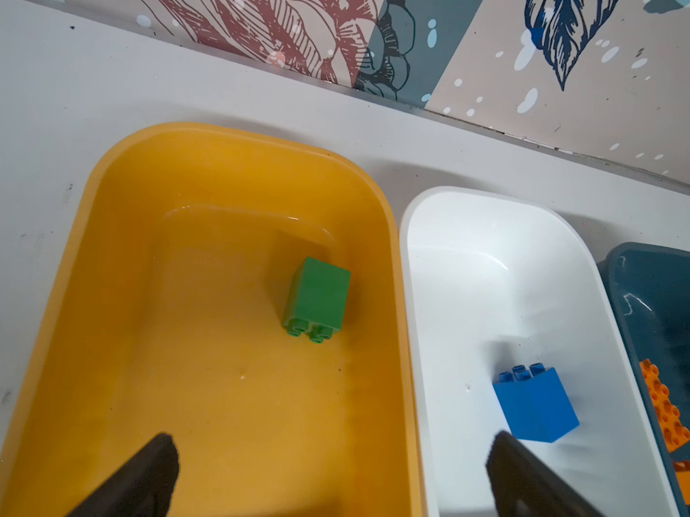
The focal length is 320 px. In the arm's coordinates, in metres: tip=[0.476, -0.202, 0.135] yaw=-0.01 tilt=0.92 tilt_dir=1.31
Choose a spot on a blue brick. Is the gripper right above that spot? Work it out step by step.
Blue brick: at (539, 411)
Going straight down, the gripper lands at: (269, 431)
Offset right in the image ≈ 0.177 m
Offset up in the image ≈ 0.009 m
Image right, in the arm's axes = (cos(yaw), sin(yaw)) = (cos(-0.01), sin(-0.01)) = (1.000, -0.010)
Image up, in the arm's axes = (-sin(yaw), cos(yaw)) = (0.010, 1.000)
Move = offset right × image right + offset up × image up = 0.177 × (1.000, -0.010) + 0.009 × (0.010, 1.000) = (0.177, 0.007) m
Goal = tip + move = (0.476, -0.202) + (0.177, 0.007) = (0.653, -0.195) m
Length of the move = √(0.177² + 0.007²) = 0.177 m
Lined up (within 0.02 m)? 0.177 ≥ 0.02, so no
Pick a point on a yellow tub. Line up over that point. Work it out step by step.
Yellow tub: at (164, 347)
Going straight down, the gripper lands at: (269, 431)
Offset right in the image ≈ -0.065 m
Offset up in the image ≈ 0.044 m
Image right, in the arm's axes = (cos(yaw), sin(yaw)) = (cos(-0.01), sin(-0.01)) = (1.000, -0.010)
Image up, in the arm's axes = (-sin(yaw), cos(yaw)) = (0.010, 1.000)
Move = offset right × image right + offset up × image up = -0.065 × (1.000, -0.010) + 0.044 × (0.010, 1.000) = (-0.065, 0.045) m
Goal = tip + move = (0.476, -0.202) + (-0.065, 0.045) = (0.411, -0.157) m
Length of the move = √((-0.065)² + 0.045²) = 0.079 m
Lined up to begin with (within 0.02 m)? 0.079 ≥ 0.02, so no
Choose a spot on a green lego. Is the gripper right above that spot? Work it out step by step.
Green lego: at (314, 311)
Going straight down, the gripper lands at: (269, 431)
Offset right in the image ≈ 0.018 m
Offset up in the image ≈ 0.062 m
Image right, in the arm's axes = (cos(yaw), sin(yaw)) = (cos(-0.01), sin(-0.01)) = (1.000, -0.010)
Image up, in the arm's axes = (-sin(yaw), cos(yaw)) = (0.010, 1.000)
Move = offset right × image right + offset up × image up = 0.018 × (1.000, -0.010) + 0.062 × (0.010, 1.000) = (0.019, 0.062) m
Goal = tip + move = (0.476, -0.202) + (0.019, 0.062) = (0.495, -0.140) m
Length of the move = √(0.019² + 0.062²) = 0.065 m
Lined up (within 0.02 m)? 0.065 ≥ 0.02, so no
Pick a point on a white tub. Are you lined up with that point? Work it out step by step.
White tub: at (507, 301)
Going straight down, the gripper lands at: (269, 431)
Offset right in the image ≈ 0.200 m
Offset up in the image ≈ 0.092 m
Image right, in the arm's axes = (cos(yaw), sin(yaw)) = (cos(-0.01), sin(-0.01)) = (1.000, -0.010)
Image up, in the arm's axes = (-sin(yaw), cos(yaw)) = (0.010, 1.000)
Move = offset right × image right + offset up × image up = 0.200 × (1.000, -0.010) + 0.092 × (0.010, 1.000) = (0.201, 0.090) m
Goal = tip + move = (0.476, -0.202) + (0.201, 0.090) = (0.677, -0.112) m
Length of the move = √(0.201² + 0.090²) = 0.220 m
Lined up (within 0.02 m)? 0.220 ≥ 0.02, so no
